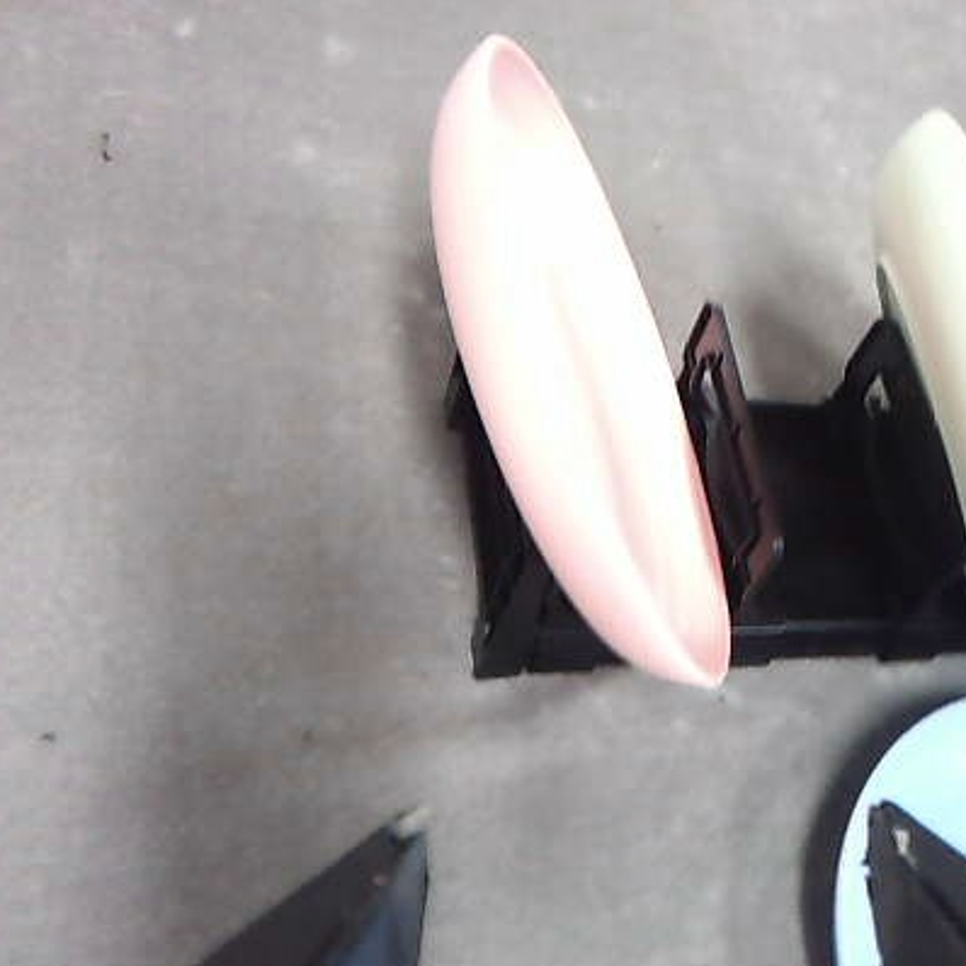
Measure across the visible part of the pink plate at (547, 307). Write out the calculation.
Physical size ≈ 17.1 cm
Edge pixels: (466, 63), (670, 677)
Size in the image = sqrt((670 - 466)^2 + (677 - 63)^2) = 647 px
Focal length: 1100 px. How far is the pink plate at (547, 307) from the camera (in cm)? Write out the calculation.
Distance from the camera = focal length * physical size / size in the image = 1100 * 17.1 / 647 = 29.1 cm
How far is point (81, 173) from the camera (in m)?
0.43
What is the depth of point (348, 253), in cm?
45.4
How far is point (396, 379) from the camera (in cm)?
43.0
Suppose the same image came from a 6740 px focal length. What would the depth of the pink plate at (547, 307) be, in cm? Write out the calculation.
Distance from the camera = focal length * physical size / size in the image = 6740 * 17.1 / 647 = 178.1 cm
